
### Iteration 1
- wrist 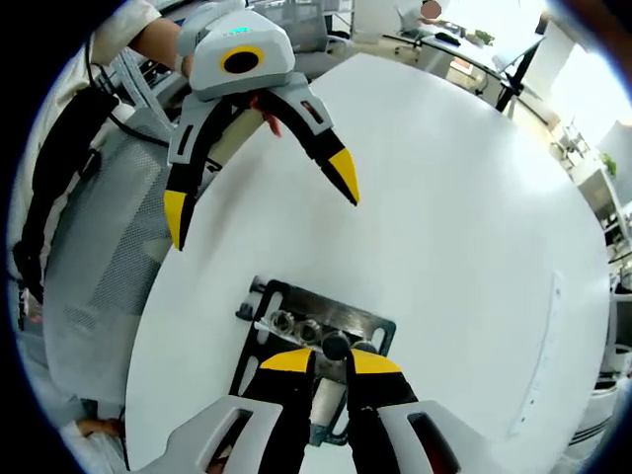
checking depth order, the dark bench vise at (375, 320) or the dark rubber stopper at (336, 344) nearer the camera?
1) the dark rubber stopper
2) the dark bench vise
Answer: 1) the dark rubber stopper
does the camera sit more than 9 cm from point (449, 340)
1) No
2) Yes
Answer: 2) Yes
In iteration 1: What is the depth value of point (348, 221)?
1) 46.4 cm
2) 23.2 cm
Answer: 2) 23.2 cm
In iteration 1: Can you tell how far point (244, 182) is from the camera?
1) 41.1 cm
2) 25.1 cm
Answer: 2) 25.1 cm

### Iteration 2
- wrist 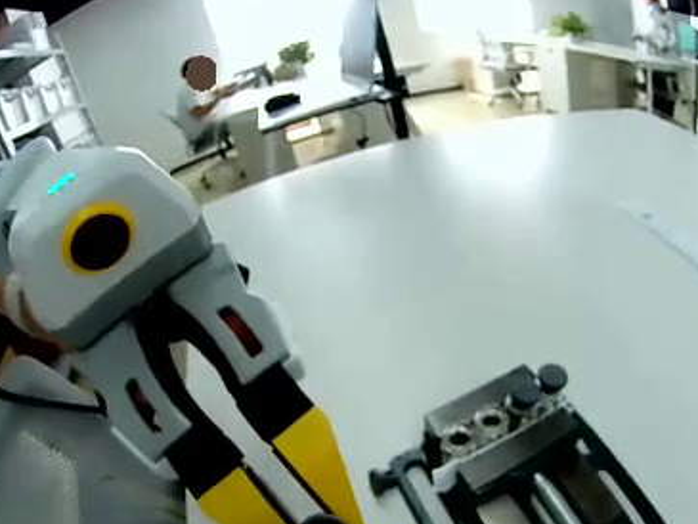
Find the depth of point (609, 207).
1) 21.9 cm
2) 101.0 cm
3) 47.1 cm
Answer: 3) 47.1 cm
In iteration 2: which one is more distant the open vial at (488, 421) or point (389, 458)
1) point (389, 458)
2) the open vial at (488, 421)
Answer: 1) point (389, 458)
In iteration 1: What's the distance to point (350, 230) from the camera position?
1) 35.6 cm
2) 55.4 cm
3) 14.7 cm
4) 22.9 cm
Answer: 4) 22.9 cm

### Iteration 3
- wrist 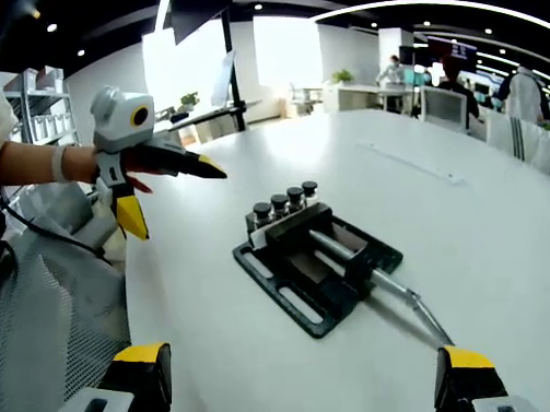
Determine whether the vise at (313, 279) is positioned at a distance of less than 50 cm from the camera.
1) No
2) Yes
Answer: 2) Yes
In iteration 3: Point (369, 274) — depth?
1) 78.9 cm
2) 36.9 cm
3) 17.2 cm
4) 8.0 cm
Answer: 3) 17.2 cm
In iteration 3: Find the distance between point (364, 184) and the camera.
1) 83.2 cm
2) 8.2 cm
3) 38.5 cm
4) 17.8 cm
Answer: 3) 38.5 cm
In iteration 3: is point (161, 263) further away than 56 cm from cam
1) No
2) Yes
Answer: 1) No
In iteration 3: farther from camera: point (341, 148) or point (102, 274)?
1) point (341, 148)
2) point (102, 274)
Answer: 1) point (341, 148)
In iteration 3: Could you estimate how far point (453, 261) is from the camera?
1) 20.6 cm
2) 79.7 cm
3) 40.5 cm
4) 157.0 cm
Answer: 1) 20.6 cm
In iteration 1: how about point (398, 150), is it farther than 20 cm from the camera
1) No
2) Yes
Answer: 2) Yes
